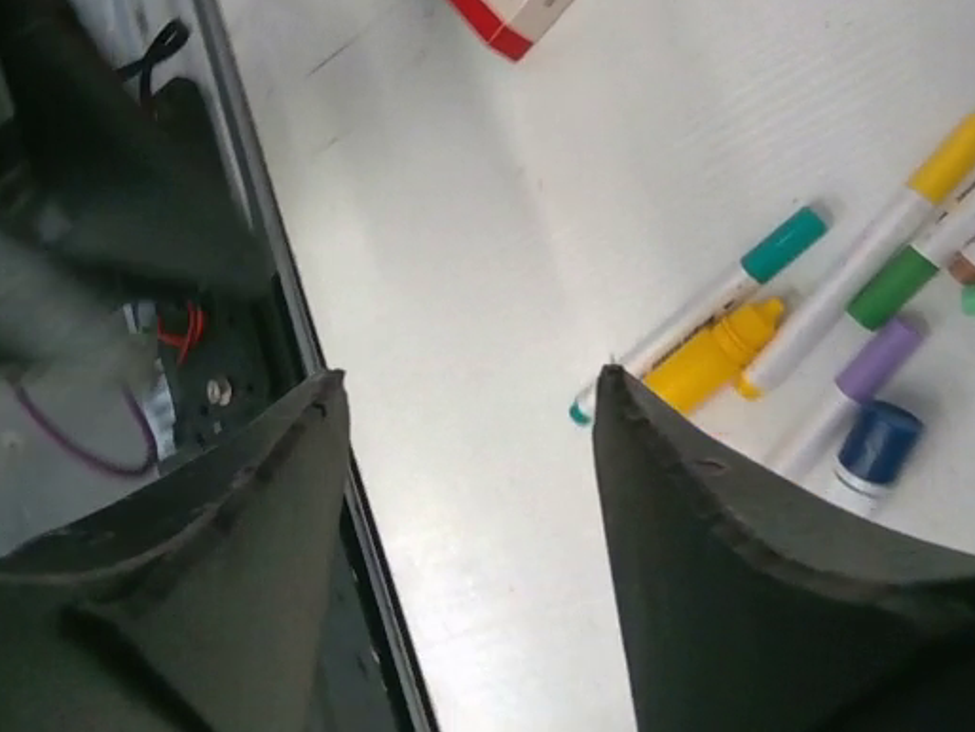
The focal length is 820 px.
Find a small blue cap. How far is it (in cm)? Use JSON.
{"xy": [786, 243], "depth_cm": 29.2}
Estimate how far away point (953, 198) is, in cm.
26.6
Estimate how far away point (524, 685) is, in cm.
35.6
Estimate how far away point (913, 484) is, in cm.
27.7
